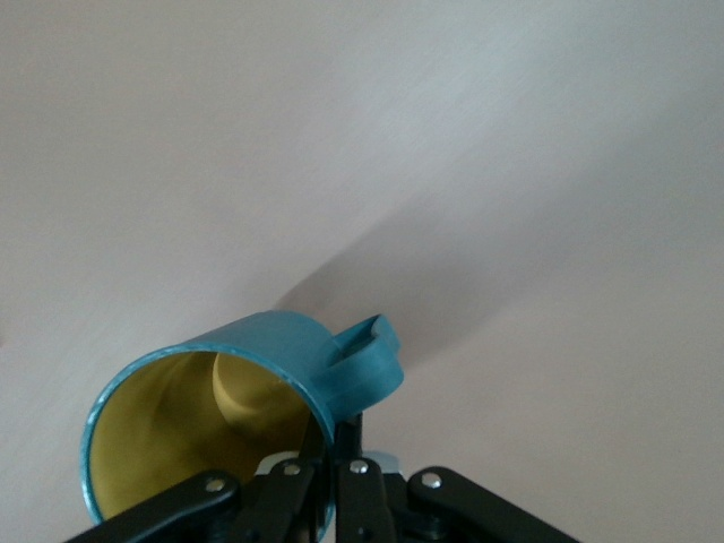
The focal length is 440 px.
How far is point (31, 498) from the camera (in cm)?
27.0
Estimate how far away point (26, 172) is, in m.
0.246
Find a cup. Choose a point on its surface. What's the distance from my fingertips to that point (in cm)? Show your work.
Where the fingertips would meet: pixel (336, 432), depth ≈ 16.4 cm
Cup: pixel (224, 398), depth ≈ 21.3 cm
Ahead = object depth − fingertip depth = 21.3 − 16.4 = 4.9 cm
Right of the fingertips ≈ -5.8 cm
Down from the fingertips ≈ 0.2 cm
Total distance = √(ahead² + right² + down²) = √(4.9² + (-5.8)² + 0.2²) = 7.6 cm
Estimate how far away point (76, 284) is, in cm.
25.4
